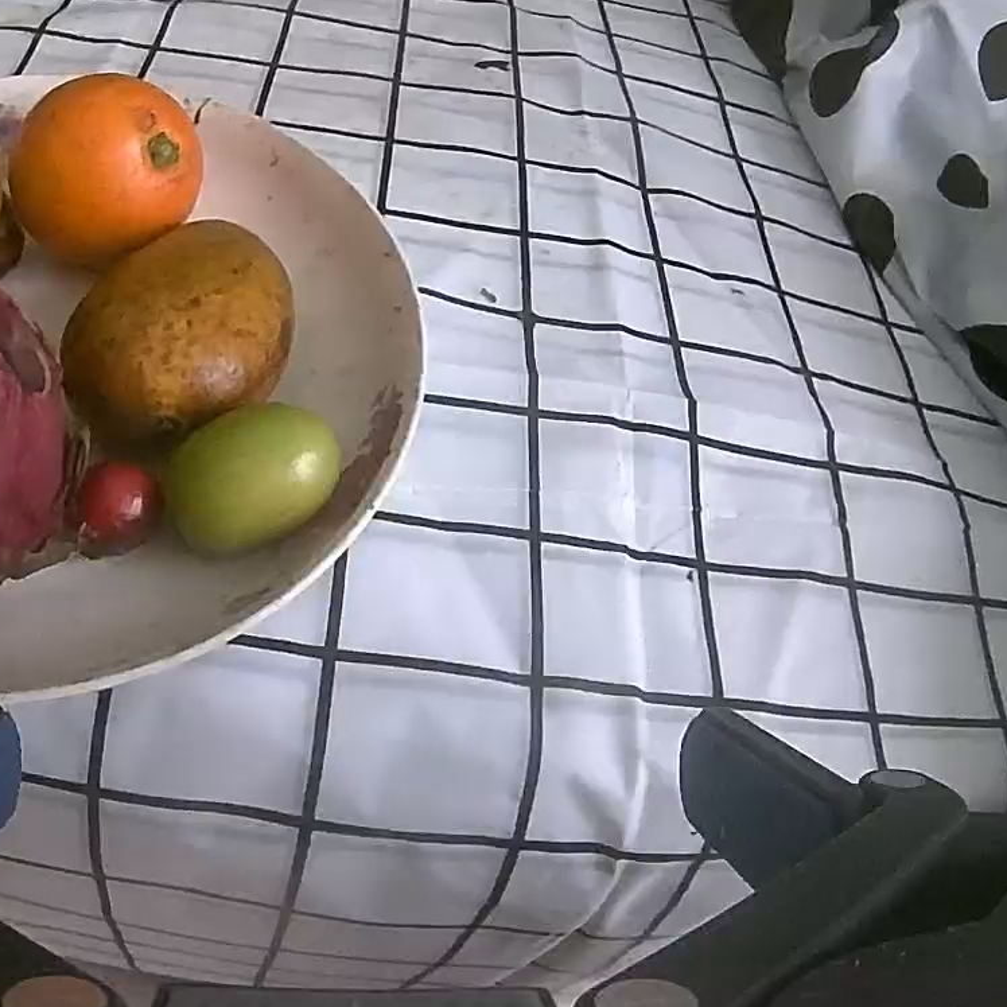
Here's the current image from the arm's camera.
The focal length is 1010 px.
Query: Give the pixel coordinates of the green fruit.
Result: (253,474)
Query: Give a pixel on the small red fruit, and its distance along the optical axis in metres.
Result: (115,505), 0.204 metres
